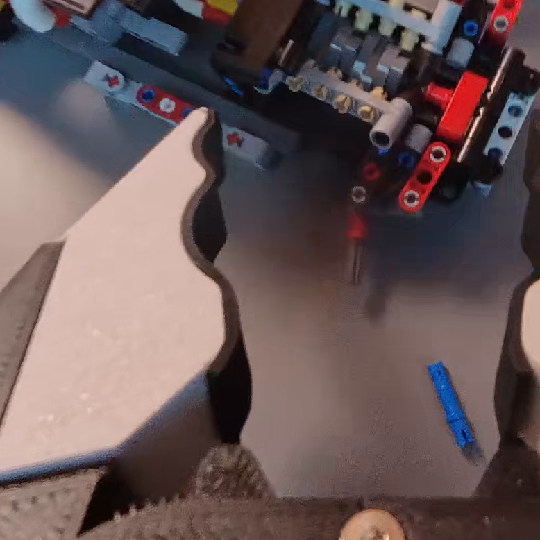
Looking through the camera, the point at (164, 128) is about twenty-one centimetres away.
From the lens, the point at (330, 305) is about nineteen centimetres away.
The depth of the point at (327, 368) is eighteen centimetres.
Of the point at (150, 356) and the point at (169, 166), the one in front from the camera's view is the point at (150, 356).
